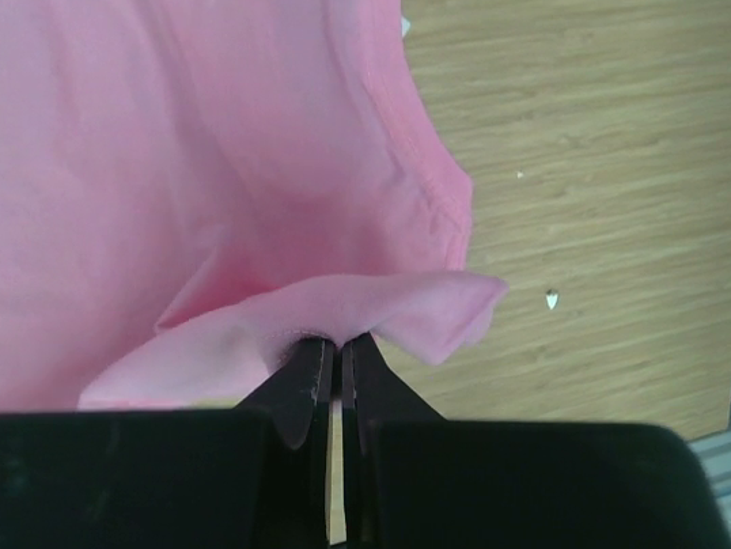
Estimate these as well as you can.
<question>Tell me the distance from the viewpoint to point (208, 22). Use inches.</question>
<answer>10.3 inches</answer>
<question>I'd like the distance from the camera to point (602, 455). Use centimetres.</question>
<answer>3.4 centimetres</answer>
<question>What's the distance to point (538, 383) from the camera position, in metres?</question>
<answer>0.382 metres</answer>
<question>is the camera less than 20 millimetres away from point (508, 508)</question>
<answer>nope</answer>
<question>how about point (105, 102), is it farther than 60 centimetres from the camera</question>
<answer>nope</answer>
